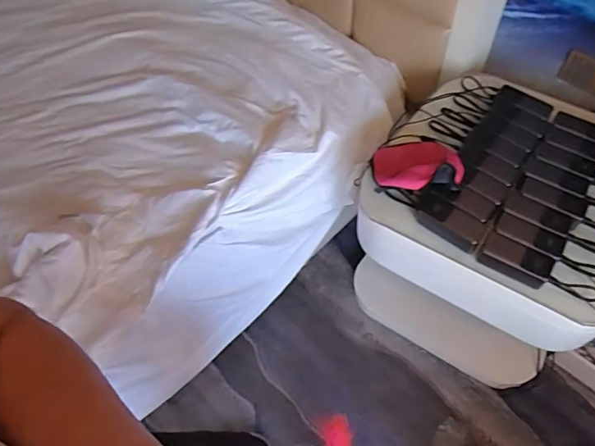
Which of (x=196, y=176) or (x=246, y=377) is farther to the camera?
(x=246, y=377)

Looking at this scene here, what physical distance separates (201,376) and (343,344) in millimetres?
403

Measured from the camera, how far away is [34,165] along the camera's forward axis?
116.8 centimetres

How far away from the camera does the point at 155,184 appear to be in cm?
107.8

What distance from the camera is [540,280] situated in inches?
31.90

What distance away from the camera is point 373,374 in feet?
4.104

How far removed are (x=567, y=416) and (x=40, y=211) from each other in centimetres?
137.2

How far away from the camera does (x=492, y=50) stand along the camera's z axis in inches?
46.02

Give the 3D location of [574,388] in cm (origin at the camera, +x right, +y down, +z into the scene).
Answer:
(75.6, 45.3, 121.7)

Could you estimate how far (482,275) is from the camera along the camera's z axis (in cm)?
87.6

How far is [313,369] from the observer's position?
4.279ft

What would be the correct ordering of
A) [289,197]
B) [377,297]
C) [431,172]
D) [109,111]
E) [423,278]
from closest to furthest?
[431,172] → [423,278] → [289,197] → [109,111] → [377,297]

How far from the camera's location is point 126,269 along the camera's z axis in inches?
38.81

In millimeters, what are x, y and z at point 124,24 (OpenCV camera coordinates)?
(-495, -573, 1382)

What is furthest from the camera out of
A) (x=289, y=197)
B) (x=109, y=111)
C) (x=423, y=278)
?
(x=109, y=111)

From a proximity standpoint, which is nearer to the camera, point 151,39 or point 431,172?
point 431,172

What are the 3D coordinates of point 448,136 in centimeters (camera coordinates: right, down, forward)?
(34.0, -19.5, 102.3)

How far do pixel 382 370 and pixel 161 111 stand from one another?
888 millimetres

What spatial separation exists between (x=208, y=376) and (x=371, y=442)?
0.472m

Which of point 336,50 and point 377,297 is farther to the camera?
point 377,297

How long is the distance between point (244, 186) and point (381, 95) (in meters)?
0.437

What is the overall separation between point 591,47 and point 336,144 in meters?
0.623

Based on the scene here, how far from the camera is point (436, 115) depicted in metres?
1.052
